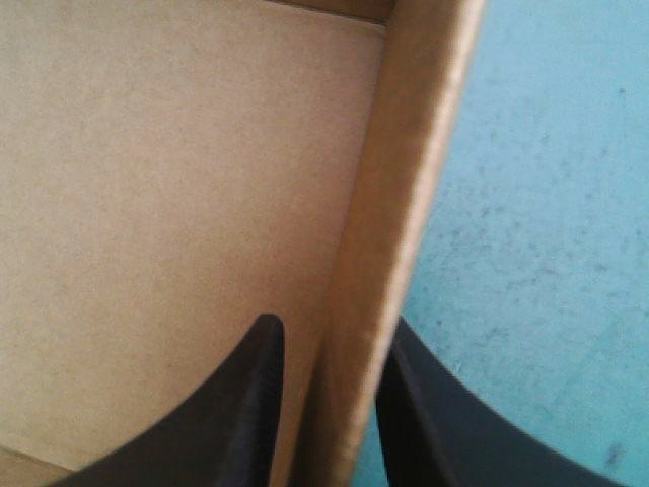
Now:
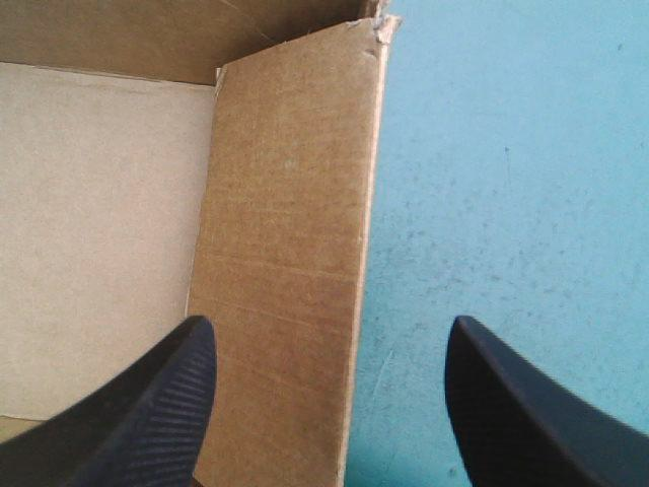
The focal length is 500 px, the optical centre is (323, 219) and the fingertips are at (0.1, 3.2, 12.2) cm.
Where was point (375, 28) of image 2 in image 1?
out of view
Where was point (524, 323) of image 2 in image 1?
[640, 325]
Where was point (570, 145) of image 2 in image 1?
out of view
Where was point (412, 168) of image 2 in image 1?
[488, 121]
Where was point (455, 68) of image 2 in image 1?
out of view
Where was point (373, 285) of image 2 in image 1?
[433, 280]
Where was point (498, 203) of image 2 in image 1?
[608, 166]
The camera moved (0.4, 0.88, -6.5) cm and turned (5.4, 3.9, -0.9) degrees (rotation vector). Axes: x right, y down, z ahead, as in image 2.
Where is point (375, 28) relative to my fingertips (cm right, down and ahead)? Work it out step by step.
In image 1: out of view, so can't triangulate
Depth ~ 14.6 cm
Right of the camera = (x - centre x) * depth / focal length = (375 - 323) * 14.6 / 500 = 1.5 cm
Down from the camera = (y - centre y) * depth / focal length = (28 - 219) * 14.6 / 500 = -5.6 cm
From the fingertips = (right, down, depth) - fingertips = (1.5, -5.6, 14.6) - (0.1, 3.2, 12.2) = (1.4, -8.8, 2.4) cm
Between the fingers? no
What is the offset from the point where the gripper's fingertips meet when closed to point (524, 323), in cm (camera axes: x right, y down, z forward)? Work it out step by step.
In image 1: (640, 325)
Lens distortion: small
Corrected for the turn = (640, 325) rotated by (-5.4, -3.9, 0.9) degrees = (599, 375)
Parallax in x = 599 - 524 = 75 px
Pixels from centre = 599 - 323 = 276 px
Depth = (focal length * move right - pixels from centre * move ahead) / parallax = (500 * 0.4 - 276 * (-6.5)) / 75 = (200 - (-1794)) / 75 = 1994 / 75 = 26.6 cm
Right of the camera = (x - centre x) * depth / focal length = (524 - 323) * 26.6 / 500 = 10.7 cm
Down from the camera = (y - centre y) * depth / focal length = (323 - 219) * 26.6 / 500 = 5.5 cm
From the fingertips = (right, down, depth) - fingertips = (10.7, 5.5, 26.6) - (0.1, 3.2, 12.2) = (10.6, 2.3, 14.4) cm
Between the fingers? no
